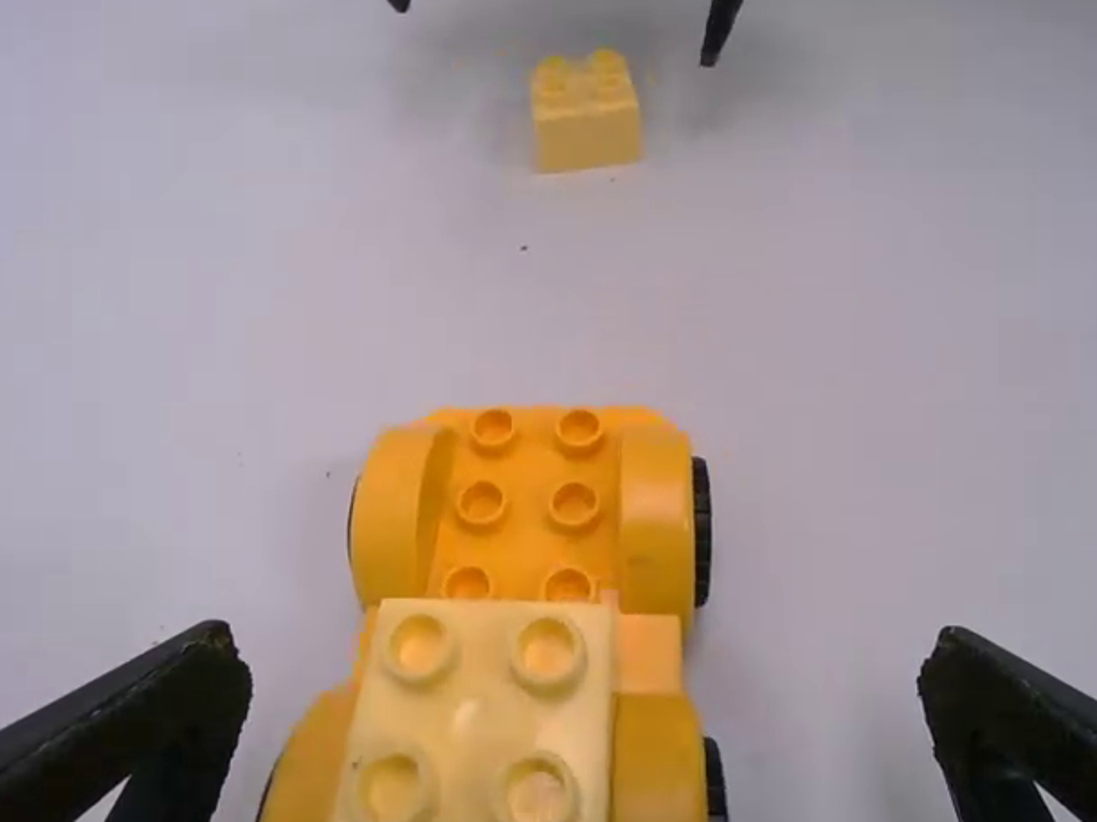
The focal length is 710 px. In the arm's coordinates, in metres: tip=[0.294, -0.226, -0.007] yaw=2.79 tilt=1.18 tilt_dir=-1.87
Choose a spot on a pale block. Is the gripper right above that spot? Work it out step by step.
Pale block: pixel (496, 718)
Going straight down, the gripper lands at: (581, 664)
Error right in the picture ≈ -0.010 m
Error up in the picture ≈ -0.009 m
Picture right, in the arm's axes = (cos(yaw), sin(yaw)) = (cos(2.79), sin(2.79)) = (-0.939, 0.344)
Picture up, in the arm's axes = (-sin(yaw), cos(yaw)) = (-0.344, -0.939)
Move = error right × picture right + error up × picture up = -0.010 × (-0.939, 0.344) + (-0.009) × (-0.344, -0.939) = (0.012, 0.005) m
Target = tip + move = (0.294, -0.226) + (0.012, 0.005) = (0.306, -0.221) m
Length of the move = √(0.012² + 0.005²) = 0.013 m
Lined up (within 0.02 m)? 0.013 < 0.02, so yes
